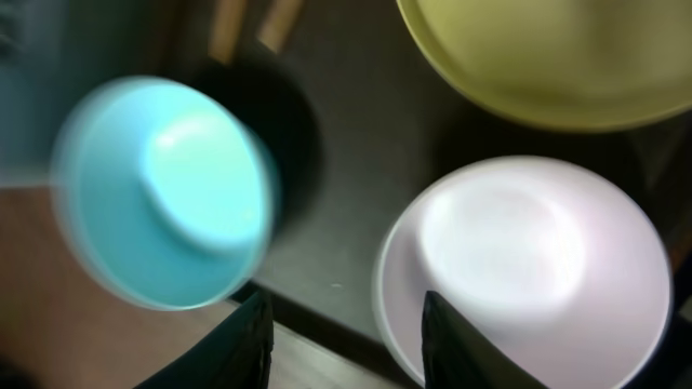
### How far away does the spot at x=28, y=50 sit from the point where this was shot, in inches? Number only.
7

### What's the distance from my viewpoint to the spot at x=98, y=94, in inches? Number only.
8

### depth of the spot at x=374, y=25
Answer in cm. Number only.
19

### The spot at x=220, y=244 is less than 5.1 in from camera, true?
Nope

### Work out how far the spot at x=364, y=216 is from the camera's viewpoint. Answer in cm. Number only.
21

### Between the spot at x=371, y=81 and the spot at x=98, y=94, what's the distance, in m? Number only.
0.16

